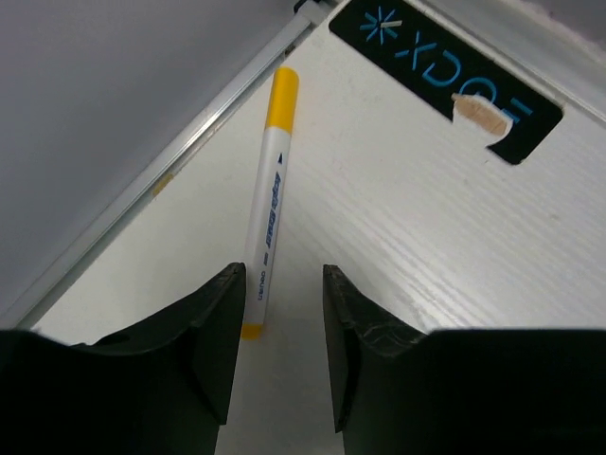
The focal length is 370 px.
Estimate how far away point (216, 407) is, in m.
0.099
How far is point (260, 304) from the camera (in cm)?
15.9
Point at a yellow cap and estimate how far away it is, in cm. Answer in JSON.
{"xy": [282, 100], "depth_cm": 17.3}
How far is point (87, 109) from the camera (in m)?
0.175
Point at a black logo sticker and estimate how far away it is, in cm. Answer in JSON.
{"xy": [478, 95], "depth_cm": 16.6}
